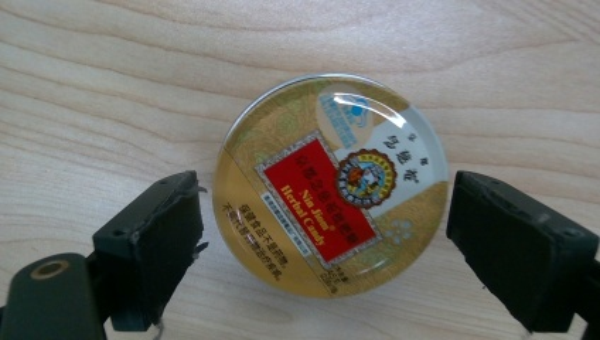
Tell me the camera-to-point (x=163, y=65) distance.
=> 10 cm
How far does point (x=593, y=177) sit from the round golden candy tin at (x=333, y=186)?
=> 11 cm
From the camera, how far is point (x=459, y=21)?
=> 10 cm
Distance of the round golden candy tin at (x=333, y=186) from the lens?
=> 9 cm
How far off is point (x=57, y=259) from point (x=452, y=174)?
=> 12 cm
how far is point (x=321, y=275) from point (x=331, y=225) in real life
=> 2 cm
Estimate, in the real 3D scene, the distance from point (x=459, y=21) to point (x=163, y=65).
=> 10 cm
